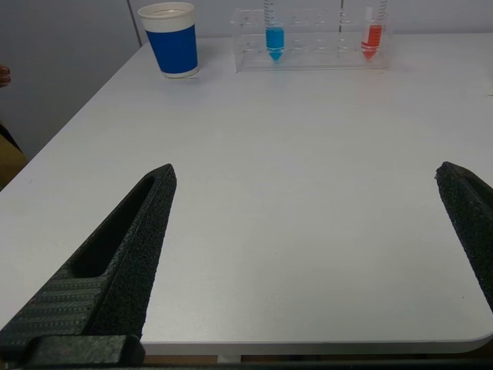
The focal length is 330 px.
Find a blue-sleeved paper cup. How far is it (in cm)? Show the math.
Location: (167, 17)
Edge pixels: (150, 43), (195, 36)
Apparent size = sqrt((195 - 150)**2 + (43 - 36)**2) = 46 px
Actual size ~ 6.4 cm
Depth = focal length * actual size / apparent size = 330 * 6.4 / 46 = 45.9 cm
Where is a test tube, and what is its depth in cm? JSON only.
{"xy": [274, 32], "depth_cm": 50.6}
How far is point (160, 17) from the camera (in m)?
0.442
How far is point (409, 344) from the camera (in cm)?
20.4
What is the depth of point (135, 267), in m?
0.084
